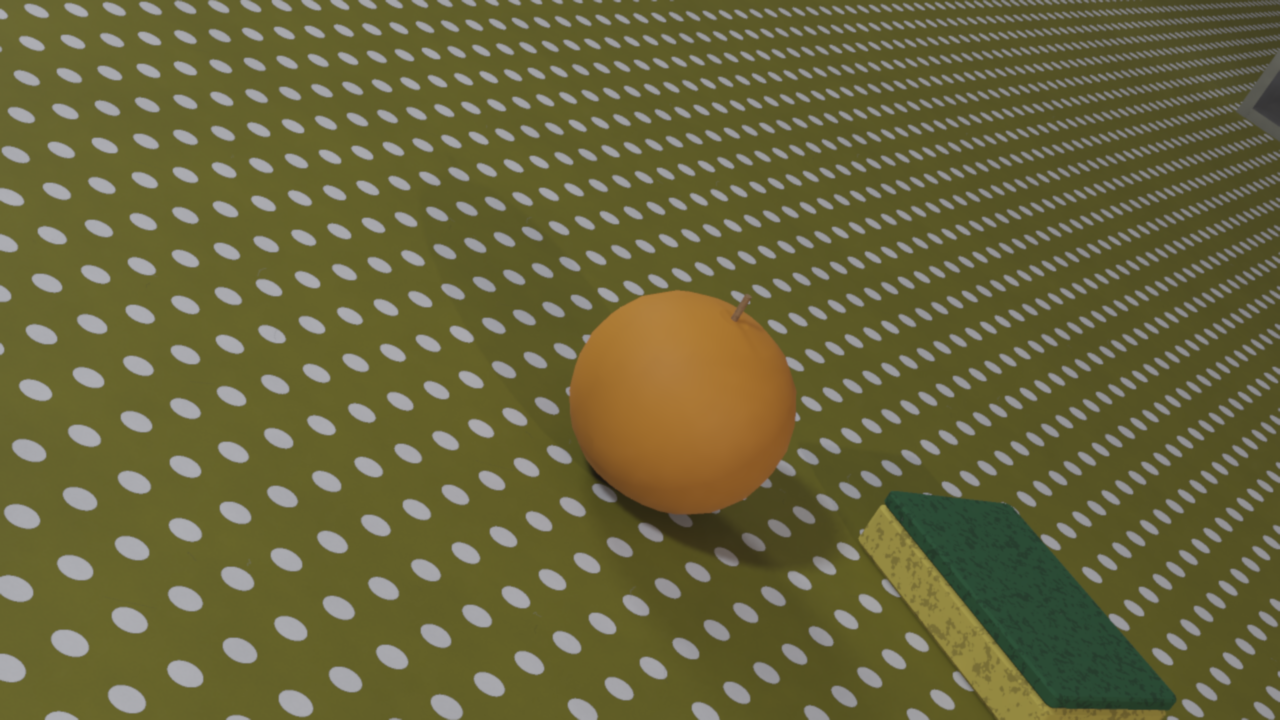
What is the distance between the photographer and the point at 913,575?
0.766 meters

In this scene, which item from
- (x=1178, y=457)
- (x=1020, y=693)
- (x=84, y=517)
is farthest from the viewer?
(x=1178, y=457)

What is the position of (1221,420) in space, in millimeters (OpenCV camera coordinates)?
(313, 33, 1125)

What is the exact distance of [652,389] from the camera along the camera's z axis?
0.691 metres

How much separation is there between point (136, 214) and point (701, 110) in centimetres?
45.5

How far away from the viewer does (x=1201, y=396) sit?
1142 millimetres

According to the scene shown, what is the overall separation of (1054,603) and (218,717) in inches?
13.87

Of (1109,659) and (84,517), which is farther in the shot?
(1109,659)

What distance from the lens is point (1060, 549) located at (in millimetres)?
880

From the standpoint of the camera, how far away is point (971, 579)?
0.752 metres

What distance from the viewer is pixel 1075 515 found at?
36.14 inches

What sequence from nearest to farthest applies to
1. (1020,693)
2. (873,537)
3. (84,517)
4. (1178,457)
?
(84,517), (1020,693), (873,537), (1178,457)

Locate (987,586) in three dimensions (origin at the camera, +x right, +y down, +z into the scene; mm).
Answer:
(125, 82, 754)

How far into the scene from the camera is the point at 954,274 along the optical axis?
1.105 m

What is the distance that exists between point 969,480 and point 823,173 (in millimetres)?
291

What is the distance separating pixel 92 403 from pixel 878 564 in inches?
12.01

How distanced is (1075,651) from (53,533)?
1.208 feet

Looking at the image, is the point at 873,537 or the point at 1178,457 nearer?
the point at 873,537

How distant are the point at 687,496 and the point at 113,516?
0.205m

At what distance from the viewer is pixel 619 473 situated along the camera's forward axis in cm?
70.7

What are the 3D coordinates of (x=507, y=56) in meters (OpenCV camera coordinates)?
(-0.066, -0.151, 1.042)

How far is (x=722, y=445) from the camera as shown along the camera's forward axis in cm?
69.4

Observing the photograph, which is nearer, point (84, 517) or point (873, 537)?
point (84, 517)
